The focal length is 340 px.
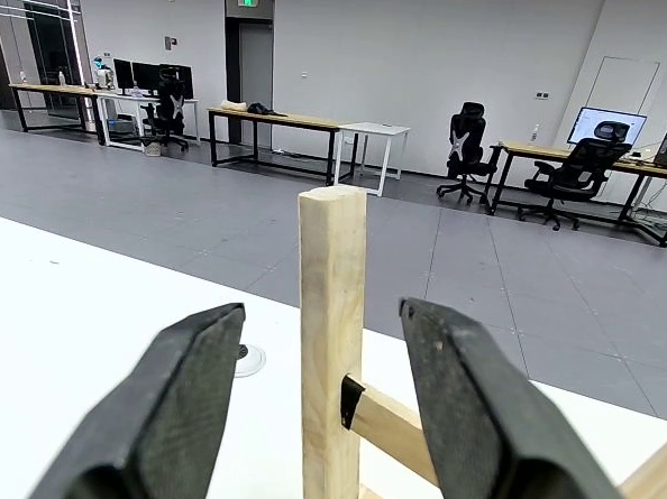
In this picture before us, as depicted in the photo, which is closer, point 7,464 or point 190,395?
point 190,395

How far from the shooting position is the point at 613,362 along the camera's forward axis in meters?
1.38

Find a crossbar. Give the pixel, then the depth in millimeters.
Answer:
(387, 430), 130 millimeters

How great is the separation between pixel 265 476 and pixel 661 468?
23.7 cm

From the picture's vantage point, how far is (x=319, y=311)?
0.13 meters

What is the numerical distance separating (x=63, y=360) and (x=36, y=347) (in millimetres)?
42

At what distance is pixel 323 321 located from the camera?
126 millimetres

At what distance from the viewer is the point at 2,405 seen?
28.1cm

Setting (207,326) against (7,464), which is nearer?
(207,326)

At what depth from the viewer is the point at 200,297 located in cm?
44.6

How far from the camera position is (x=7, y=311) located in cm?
39.1

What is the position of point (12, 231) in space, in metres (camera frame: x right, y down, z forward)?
(-0.535, -0.030, 0.567)

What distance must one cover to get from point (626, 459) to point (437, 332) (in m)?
0.36

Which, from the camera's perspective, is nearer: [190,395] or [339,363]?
[190,395]

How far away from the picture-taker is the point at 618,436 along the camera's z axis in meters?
0.31

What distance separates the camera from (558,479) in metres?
0.05

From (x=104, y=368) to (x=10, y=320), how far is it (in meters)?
0.15

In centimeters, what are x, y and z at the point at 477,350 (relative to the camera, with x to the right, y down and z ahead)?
(2.8, 2.0, 6.5)
